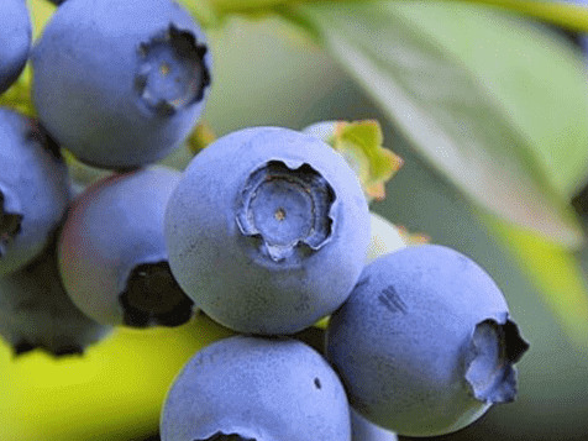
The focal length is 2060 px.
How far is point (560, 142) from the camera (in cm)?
22.5
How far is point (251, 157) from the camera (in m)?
0.141
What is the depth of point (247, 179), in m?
0.141
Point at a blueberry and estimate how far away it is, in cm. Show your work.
Position in the image: (267, 230)
Endpoints: (250, 331), (284, 129)
Size in the image = sqrt((284 - 250)**2 + (331 - 129)**2) = 205 px
True size ~ 1.4 cm
Depth = focal length * true size / size in the image = 2060 * 1.4 / 205 = 14.1 cm
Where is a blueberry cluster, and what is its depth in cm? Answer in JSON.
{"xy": [161, 219], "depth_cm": 15.6}
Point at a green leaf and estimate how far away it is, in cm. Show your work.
Position in the image: (477, 100)
Endpoints: (306, 4), (583, 179)
Size in the image = sqrt((583 - 306)**2 + (179 - 4)**2) = 328 px
True size ~ 3.0 cm
Depth = focal length * true size / size in the image = 2060 * 3.0 / 328 = 18.8 cm
